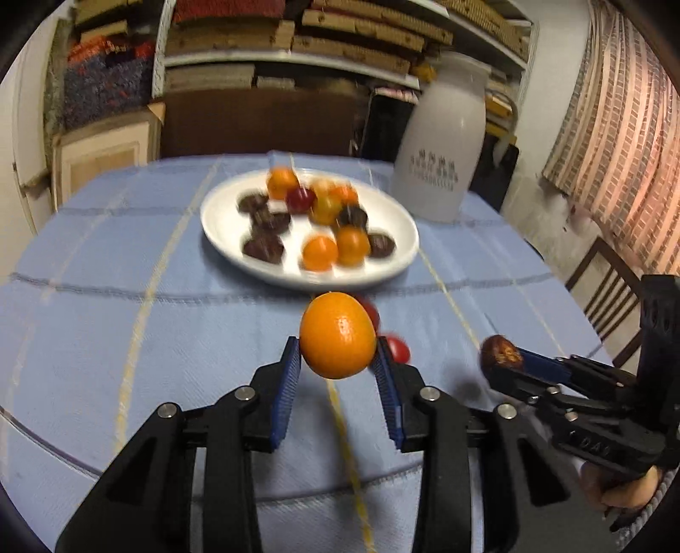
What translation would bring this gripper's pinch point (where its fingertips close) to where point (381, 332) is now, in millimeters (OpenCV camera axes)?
(40, 11, 94)

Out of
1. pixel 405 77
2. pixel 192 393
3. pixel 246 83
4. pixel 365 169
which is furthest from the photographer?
pixel 405 77

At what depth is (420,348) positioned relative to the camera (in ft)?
0.72

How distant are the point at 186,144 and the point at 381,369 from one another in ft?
3.76

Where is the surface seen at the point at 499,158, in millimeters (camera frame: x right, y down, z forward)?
(282, -211, 352)

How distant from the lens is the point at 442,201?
0.40 metres

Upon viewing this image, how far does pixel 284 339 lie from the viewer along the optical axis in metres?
0.20

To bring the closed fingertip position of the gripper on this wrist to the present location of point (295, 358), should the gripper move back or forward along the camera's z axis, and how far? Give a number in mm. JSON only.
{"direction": "back", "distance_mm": 23}

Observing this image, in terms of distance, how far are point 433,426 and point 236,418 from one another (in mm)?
57

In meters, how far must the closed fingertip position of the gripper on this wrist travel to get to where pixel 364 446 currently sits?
0.08

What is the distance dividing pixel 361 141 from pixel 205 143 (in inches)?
26.90

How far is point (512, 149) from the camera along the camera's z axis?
1.12 meters

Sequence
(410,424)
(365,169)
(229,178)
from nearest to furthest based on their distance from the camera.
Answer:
1. (410,424)
2. (229,178)
3. (365,169)

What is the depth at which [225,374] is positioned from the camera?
16.7 cm

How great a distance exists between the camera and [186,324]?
18.8 cm

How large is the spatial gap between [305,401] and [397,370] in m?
0.10

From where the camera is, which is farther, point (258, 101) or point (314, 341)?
point (258, 101)

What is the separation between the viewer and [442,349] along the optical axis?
0.22 meters

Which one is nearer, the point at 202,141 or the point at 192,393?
the point at 192,393

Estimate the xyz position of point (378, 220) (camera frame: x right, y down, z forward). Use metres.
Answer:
(0.059, -0.084, 0.356)

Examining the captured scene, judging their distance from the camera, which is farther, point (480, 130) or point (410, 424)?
point (480, 130)

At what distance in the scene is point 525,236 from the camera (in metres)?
1.30

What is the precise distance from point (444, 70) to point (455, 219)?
272 millimetres

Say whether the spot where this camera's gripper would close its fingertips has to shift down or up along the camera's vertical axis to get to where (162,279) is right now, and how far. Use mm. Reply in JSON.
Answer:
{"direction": "up", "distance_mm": 36}

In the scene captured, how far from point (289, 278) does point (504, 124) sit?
1709 mm

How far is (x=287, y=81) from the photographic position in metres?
0.87

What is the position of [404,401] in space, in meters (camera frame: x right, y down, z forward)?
(0.022, 0.039, 0.076)
